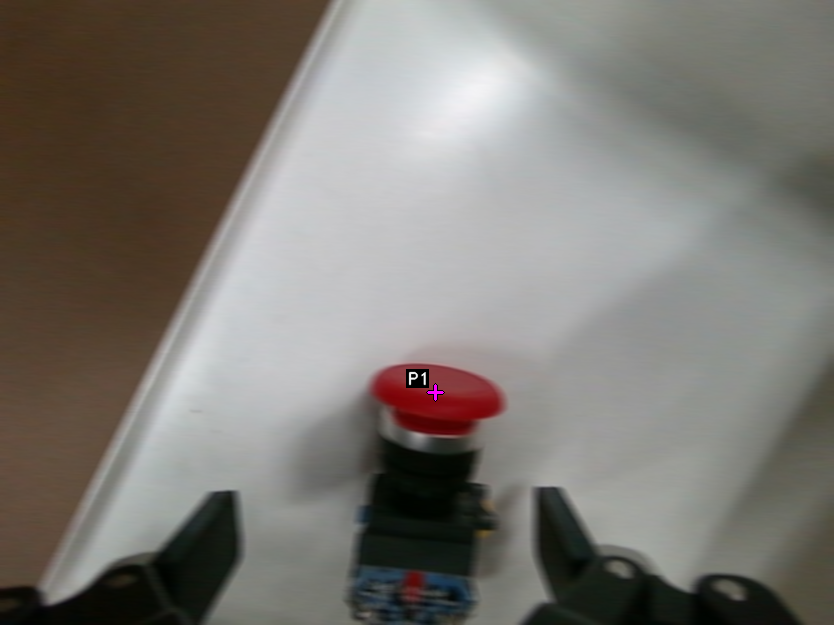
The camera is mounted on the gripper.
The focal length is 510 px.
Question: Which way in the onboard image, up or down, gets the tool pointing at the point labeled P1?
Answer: It's up.

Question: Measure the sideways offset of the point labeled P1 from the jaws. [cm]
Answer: 1.5 cm to the right, roughly.

